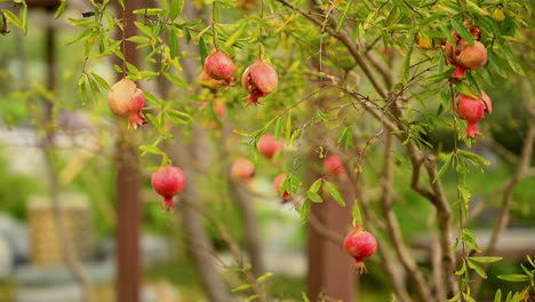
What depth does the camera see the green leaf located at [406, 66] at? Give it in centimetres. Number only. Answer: 164.6
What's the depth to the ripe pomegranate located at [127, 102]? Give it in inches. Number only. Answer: 62.9
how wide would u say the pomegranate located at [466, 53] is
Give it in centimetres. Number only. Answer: 6.2
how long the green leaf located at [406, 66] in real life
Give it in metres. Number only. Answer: 0.057
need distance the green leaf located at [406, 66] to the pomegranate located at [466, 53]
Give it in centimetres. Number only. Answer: 14.6
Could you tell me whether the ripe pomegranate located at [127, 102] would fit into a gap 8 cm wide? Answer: Yes
